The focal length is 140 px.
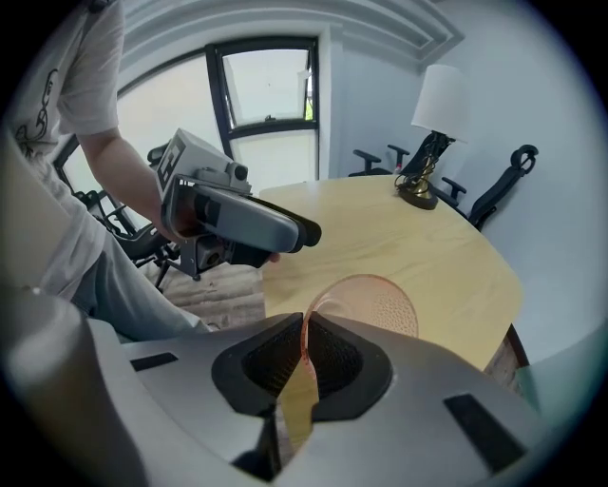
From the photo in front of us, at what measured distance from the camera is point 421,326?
14.8 cm

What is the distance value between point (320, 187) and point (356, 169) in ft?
3.996

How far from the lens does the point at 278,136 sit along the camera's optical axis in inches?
48.21

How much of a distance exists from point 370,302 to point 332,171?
4.610 ft

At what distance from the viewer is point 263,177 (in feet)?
4.792

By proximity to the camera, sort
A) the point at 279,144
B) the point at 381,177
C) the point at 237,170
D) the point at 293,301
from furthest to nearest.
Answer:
1. the point at 279,144
2. the point at 381,177
3. the point at 293,301
4. the point at 237,170

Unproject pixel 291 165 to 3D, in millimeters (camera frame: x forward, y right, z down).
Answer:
(1464, -153, -831)

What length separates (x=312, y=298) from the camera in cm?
19.3

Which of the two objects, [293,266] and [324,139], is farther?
[324,139]

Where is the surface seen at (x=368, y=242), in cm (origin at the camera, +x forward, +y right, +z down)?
(26.0, 12.0, 0.1)

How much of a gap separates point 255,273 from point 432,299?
1.082 m

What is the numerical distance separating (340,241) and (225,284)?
3.444 ft

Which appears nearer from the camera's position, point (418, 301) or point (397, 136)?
point (418, 301)

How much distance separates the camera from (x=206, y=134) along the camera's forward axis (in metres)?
0.984

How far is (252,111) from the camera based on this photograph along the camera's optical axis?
1.153m

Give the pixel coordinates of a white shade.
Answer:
(432, 125)

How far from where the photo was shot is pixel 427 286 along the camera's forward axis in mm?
186

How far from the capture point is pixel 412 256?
0.754 feet

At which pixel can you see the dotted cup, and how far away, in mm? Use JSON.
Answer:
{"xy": [375, 299], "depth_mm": 121}
